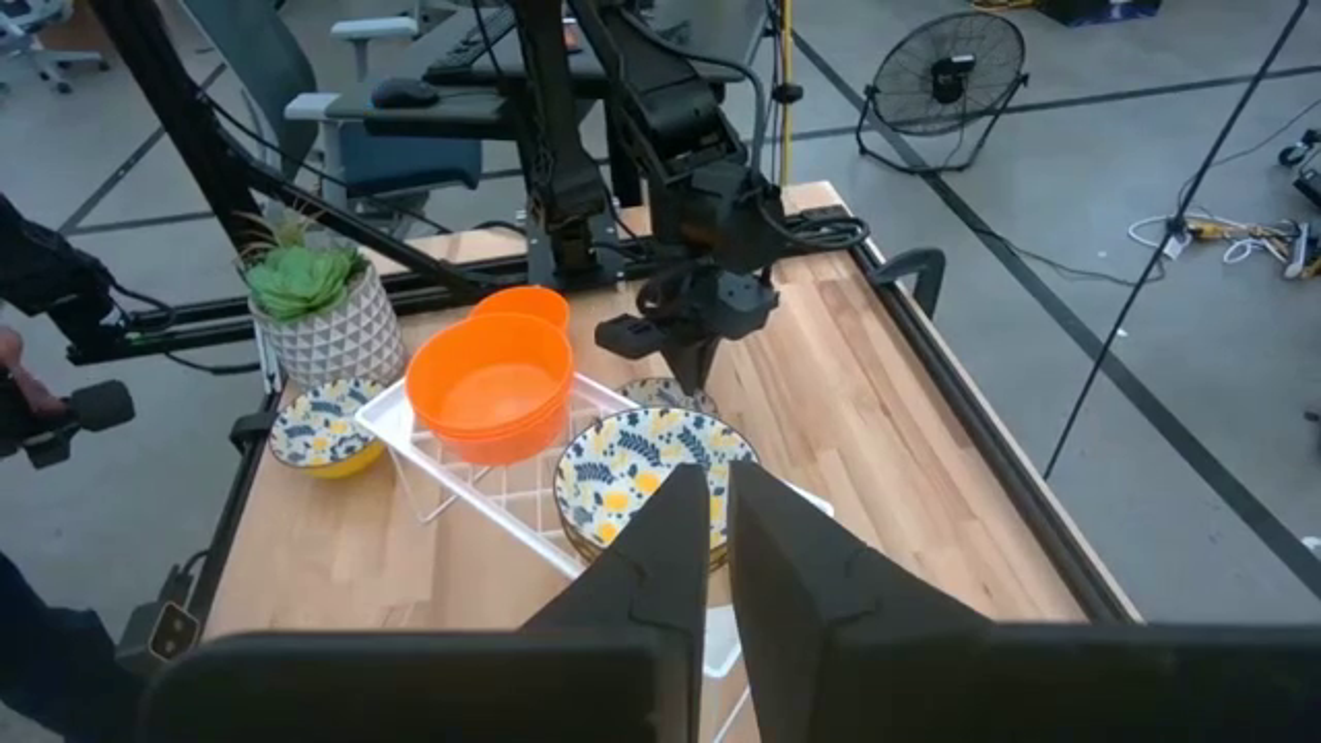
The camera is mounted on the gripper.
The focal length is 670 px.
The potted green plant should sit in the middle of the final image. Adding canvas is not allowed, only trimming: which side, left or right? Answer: right
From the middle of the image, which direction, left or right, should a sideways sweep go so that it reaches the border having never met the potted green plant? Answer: right
